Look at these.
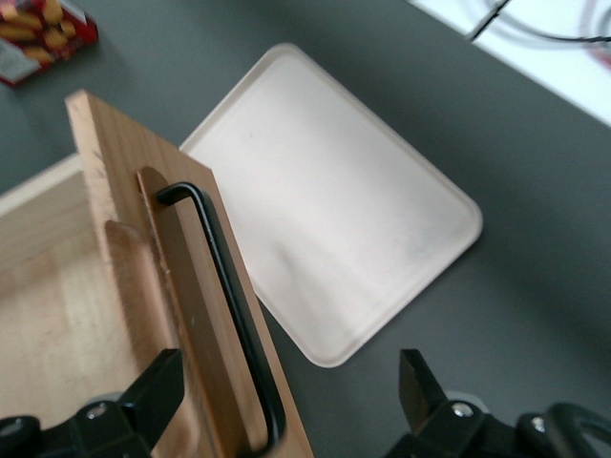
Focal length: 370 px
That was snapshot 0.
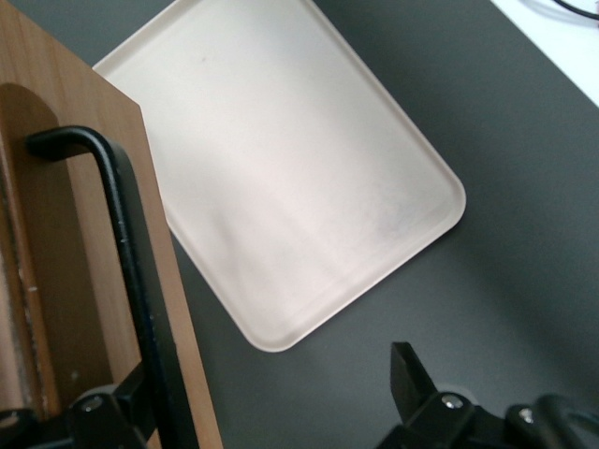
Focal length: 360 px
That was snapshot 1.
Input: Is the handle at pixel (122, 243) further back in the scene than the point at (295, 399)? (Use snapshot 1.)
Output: No
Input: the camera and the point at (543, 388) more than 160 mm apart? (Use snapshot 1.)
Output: Yes
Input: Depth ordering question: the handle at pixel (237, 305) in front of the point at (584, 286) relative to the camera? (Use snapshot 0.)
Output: Yes
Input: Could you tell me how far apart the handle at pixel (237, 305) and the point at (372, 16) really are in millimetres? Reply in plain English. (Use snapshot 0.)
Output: Roughly 459 mm.
